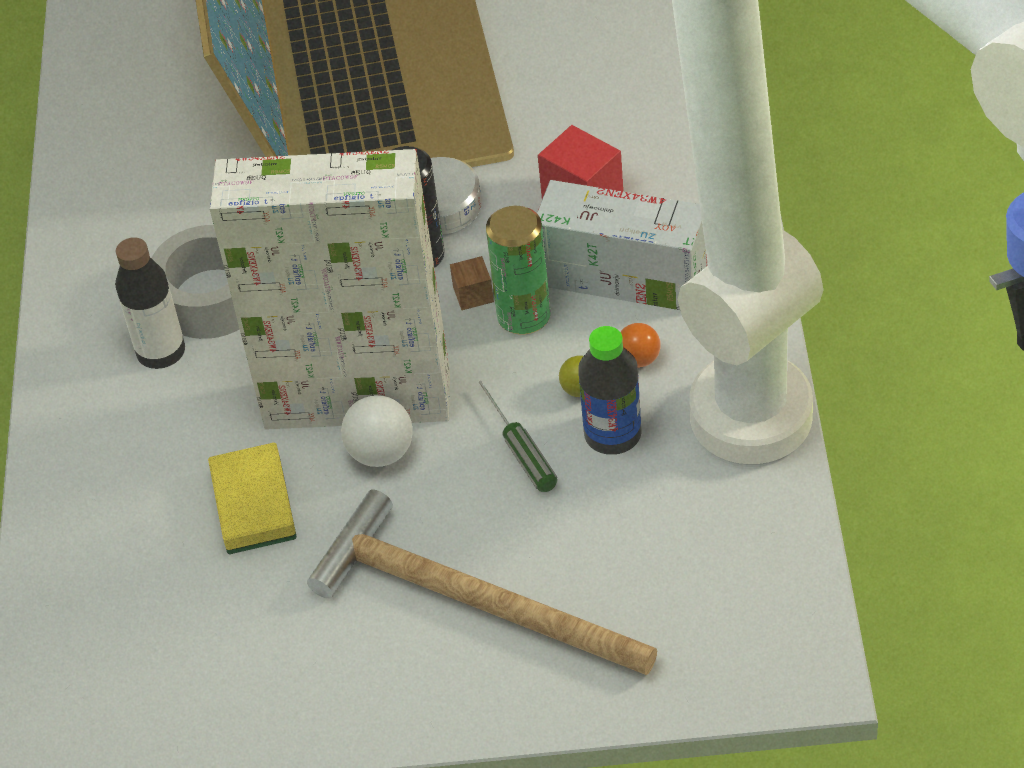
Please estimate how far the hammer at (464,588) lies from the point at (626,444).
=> 0.22 meters
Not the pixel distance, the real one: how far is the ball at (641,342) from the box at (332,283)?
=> 0.32 meters
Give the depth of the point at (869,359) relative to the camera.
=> 3.16 meters
